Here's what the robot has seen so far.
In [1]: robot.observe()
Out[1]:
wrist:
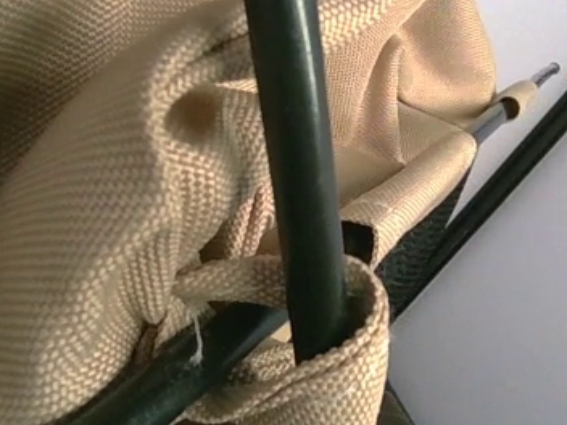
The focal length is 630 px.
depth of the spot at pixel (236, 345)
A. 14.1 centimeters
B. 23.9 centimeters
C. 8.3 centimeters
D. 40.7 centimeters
C
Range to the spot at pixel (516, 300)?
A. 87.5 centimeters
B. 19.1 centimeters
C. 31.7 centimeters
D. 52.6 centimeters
A
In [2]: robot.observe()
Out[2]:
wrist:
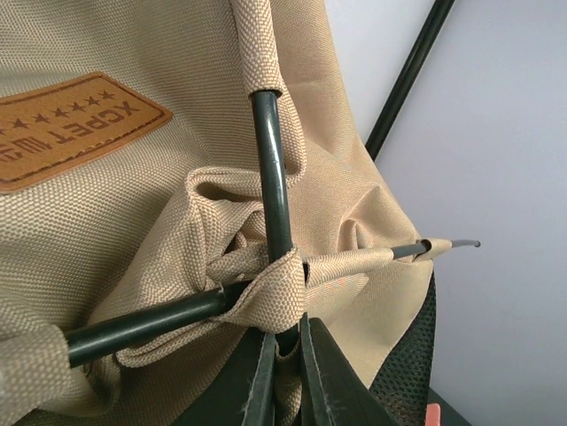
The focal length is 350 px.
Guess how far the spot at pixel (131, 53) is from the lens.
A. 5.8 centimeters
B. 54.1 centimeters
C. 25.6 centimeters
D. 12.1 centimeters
D
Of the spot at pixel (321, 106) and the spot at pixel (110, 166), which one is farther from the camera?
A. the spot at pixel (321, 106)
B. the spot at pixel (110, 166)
A
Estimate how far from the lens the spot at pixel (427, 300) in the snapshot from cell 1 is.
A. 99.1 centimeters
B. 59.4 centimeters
A
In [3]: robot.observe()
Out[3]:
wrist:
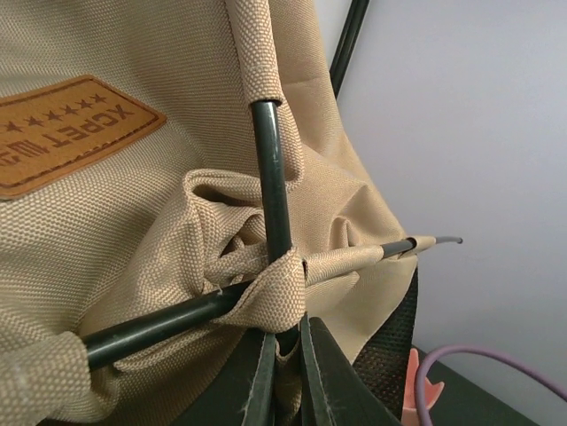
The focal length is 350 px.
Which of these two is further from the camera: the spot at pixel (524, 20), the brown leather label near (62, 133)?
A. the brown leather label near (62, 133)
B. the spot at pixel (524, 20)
B
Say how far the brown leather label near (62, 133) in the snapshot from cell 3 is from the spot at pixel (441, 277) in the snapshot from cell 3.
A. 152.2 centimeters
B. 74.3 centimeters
B
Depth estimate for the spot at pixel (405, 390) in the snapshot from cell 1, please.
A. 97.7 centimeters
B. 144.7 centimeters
A
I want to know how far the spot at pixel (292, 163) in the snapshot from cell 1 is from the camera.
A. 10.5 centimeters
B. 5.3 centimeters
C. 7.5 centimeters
C
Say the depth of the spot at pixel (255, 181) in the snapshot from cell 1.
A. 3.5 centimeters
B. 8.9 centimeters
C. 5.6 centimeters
B
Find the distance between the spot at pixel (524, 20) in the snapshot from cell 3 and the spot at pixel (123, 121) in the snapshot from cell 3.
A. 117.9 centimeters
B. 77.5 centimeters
B
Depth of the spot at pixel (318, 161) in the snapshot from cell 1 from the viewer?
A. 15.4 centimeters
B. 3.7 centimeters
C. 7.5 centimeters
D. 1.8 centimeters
C
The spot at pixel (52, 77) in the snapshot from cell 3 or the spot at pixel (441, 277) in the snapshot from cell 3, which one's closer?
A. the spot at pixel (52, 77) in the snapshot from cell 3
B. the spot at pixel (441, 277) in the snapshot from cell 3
A
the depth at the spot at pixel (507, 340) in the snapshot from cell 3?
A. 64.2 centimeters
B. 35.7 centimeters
A
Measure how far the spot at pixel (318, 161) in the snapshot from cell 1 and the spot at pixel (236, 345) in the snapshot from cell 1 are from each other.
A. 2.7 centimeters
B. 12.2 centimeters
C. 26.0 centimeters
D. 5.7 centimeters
A
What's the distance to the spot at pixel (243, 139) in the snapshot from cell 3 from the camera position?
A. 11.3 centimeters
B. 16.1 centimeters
A
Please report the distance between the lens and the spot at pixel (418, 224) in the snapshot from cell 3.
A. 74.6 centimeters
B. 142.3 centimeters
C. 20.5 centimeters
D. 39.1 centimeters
A
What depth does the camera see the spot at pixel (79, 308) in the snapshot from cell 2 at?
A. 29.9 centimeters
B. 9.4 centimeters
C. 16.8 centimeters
B
